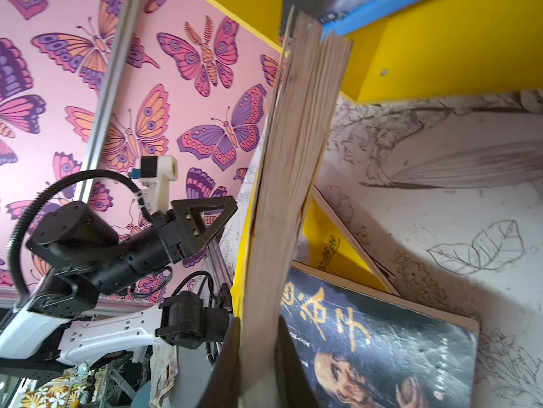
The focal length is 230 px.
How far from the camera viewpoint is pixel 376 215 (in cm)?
29.6

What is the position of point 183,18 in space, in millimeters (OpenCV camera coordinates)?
(-220, -431, 545)

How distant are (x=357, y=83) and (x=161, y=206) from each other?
33.2 cm

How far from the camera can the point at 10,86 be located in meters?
0.463

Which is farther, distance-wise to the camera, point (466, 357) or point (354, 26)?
point (354, 26)

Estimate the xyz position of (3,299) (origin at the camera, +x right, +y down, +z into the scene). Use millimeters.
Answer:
(-706, 235, 558)

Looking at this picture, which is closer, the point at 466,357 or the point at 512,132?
the point at 466,357

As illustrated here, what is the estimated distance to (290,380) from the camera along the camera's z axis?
0.065 metres

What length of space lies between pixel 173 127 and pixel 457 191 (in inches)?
24.46

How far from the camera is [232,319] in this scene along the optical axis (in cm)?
9.1

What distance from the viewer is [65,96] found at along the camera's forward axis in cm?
50.4

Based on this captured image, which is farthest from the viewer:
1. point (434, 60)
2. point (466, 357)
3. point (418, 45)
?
point (418, 45)

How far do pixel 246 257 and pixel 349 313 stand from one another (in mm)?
180

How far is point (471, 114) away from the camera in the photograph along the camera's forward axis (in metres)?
0.239

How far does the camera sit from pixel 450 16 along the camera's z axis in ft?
0.879

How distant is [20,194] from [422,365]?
0.829 m

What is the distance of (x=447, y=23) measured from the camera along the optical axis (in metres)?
0.268
